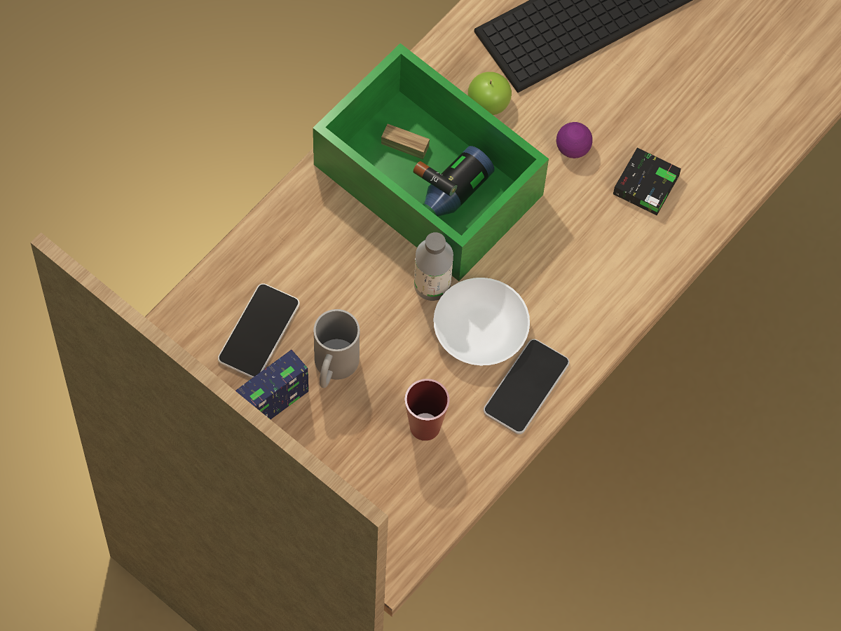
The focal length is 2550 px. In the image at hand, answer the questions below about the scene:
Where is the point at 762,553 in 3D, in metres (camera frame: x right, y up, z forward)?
(0.610, -0.425, 4.560)

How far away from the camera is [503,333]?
3864 mm

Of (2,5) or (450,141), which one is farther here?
(2,5)

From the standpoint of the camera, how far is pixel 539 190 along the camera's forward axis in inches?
154.77

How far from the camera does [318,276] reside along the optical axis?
12.791 ft

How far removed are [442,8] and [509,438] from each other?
4.749ft

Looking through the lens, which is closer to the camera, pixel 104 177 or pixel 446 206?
pixel 446 206

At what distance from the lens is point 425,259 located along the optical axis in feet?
12.416

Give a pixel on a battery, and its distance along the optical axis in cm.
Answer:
(435, 178), 388.8 cm

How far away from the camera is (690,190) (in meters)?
3.978

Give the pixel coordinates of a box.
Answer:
(647, 181)

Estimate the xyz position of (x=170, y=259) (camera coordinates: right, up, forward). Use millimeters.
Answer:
(-467, 105, 4768)

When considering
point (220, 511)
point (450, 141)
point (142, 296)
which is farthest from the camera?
point (142, 296)

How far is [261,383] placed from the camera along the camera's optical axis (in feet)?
12.222

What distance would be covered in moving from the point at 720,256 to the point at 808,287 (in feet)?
0.573

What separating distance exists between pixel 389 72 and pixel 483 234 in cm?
30.7

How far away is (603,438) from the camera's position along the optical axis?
4643mm

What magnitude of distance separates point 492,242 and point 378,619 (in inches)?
25.56

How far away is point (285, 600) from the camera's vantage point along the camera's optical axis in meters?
3.851
